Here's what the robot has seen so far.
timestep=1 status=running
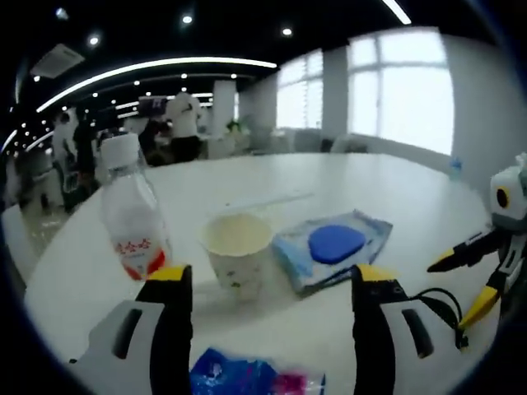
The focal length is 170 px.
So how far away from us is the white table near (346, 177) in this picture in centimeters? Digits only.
63.8
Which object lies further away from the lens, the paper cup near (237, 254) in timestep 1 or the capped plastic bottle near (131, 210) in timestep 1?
paper cup
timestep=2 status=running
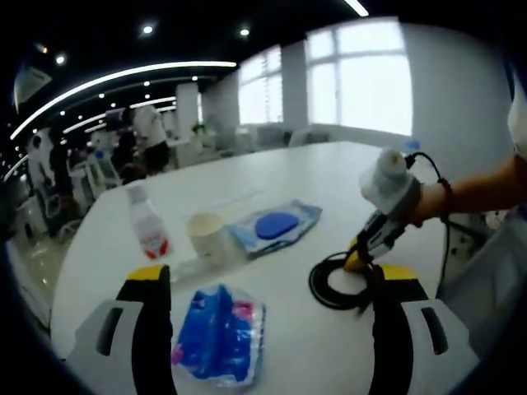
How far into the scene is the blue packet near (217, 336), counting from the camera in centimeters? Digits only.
13.5
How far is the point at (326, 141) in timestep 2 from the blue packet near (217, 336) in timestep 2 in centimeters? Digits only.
280.7
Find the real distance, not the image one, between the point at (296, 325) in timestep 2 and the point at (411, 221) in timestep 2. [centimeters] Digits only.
20.3
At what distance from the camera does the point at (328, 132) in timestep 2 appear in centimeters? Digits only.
254.3
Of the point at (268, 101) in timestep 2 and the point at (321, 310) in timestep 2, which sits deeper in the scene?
point at (268, 101) in timestep 2
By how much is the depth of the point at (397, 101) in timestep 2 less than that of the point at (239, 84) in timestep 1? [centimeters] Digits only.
370.8
